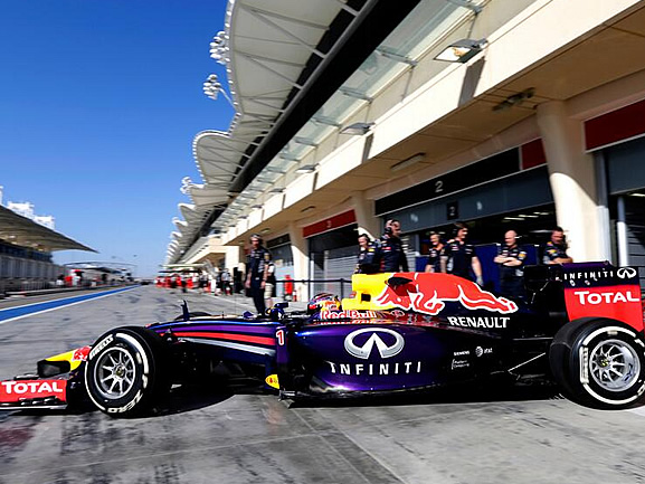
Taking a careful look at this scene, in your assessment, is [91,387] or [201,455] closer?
[201,455]

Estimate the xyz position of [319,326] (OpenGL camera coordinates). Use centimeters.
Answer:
(-2, -66, -357)

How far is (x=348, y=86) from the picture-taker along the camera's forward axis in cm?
1191

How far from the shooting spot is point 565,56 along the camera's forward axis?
6.27m

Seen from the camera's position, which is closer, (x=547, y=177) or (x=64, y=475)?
(x=64, y=475)

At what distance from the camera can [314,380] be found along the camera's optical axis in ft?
11.2

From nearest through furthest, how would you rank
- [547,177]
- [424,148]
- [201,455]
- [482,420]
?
[201,455], [482,420], [547,177], [424,148]

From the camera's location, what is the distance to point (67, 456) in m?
2.64

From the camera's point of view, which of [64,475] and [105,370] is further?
[105,370]

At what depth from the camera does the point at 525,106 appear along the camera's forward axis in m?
8.10

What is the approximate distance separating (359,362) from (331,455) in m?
0.92

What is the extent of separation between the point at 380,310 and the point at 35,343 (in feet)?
19.3

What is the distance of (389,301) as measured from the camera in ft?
13.9

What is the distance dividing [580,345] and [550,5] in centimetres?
501

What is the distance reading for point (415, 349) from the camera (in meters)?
3.42

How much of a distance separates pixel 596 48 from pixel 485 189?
4563 millimetres

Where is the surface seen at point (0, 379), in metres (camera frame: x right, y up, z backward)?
(-3.20, -1.37, -4.67)

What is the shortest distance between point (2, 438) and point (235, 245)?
122 feet

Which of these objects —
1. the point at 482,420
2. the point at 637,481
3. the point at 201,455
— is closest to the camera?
the point at 637,481

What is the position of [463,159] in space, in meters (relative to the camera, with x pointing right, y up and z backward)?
(3.41, 2.00, -11.00)

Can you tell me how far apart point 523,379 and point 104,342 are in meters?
3.28

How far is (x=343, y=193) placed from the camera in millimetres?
16547

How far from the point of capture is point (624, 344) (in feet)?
11.1
